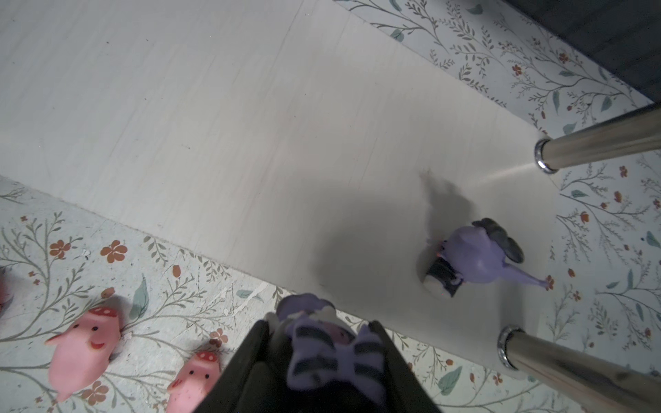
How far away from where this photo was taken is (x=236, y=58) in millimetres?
157

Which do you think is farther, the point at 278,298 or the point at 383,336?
the point at 278,298

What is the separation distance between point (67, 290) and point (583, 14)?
0.662 metres

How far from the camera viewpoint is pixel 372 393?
0.213 ft

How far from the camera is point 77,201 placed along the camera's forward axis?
5.04 inches

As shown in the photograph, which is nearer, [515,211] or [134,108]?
[134,108]

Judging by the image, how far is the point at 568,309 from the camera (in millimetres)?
279

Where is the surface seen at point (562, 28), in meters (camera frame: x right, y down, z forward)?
(0.361, -0.239, 0.342)

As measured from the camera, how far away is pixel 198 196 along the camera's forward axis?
5.59 inches

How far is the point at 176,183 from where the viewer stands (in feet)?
0.460

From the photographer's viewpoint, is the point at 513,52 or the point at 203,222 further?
the point at 513,52

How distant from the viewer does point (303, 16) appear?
172 millimetres

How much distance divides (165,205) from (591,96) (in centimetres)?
53.9

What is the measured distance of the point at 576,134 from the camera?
186mm

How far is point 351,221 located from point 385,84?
0.104 metres

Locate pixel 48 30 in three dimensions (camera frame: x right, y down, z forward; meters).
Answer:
(-0.157, -0.093, 0.134)

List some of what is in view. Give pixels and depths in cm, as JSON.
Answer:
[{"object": "placed toy", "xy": [475, 257], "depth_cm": 14.1}, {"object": "held toy", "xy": [333, 353], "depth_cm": 6.3}]

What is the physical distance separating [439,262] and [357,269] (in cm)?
5.8
